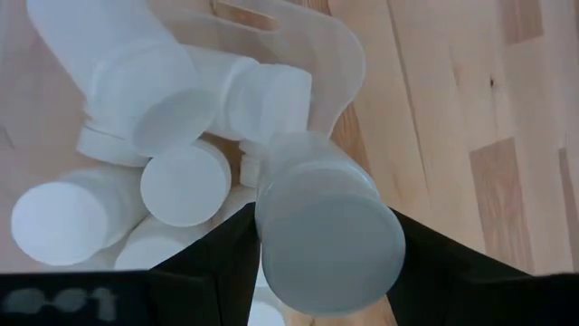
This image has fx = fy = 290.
Input: Estimate the distance from the camera to the point at (45, 250).
Output: 11.9 cm
Input: At what distance from the camera does the point at (347, 16) appear?
Output: 20.6 cm
Input: How much distance separates the camera from the point at (419, 252)?
Output: 7.1 cm
Input: I want to know how far the point at (150, 240) is from the camera.
Output: 12.6 cm
